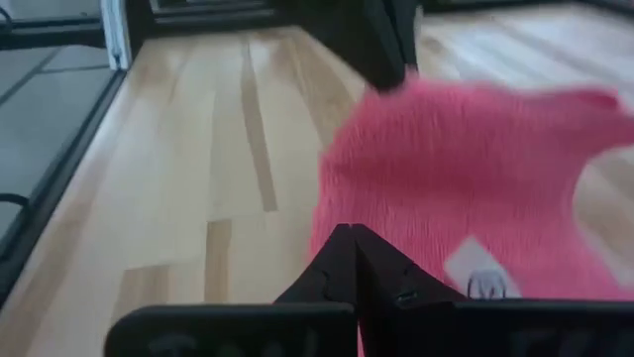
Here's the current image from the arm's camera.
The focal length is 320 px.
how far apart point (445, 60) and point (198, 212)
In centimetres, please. 33.2 centimetres
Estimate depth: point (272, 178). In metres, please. 0.230 metres
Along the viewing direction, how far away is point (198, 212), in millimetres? 206 millimetres
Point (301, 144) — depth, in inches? 10.2 inches
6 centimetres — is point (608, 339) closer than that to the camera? yes
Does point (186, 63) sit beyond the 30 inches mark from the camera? no
